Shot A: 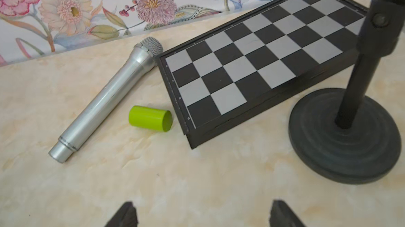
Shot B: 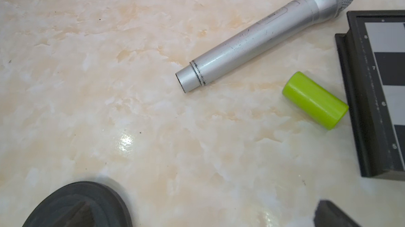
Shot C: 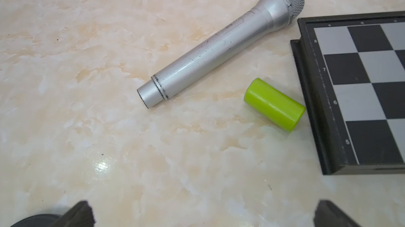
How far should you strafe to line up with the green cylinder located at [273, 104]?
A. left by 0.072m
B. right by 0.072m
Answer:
B
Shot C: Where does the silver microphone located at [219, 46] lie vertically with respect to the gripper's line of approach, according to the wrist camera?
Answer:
Up by 0.005m.
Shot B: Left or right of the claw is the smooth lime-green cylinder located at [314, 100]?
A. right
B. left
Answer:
A
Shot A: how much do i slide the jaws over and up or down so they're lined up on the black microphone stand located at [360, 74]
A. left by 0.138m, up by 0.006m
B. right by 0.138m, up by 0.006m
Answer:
B
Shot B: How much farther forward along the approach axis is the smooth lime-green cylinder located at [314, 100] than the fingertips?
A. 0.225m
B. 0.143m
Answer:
B
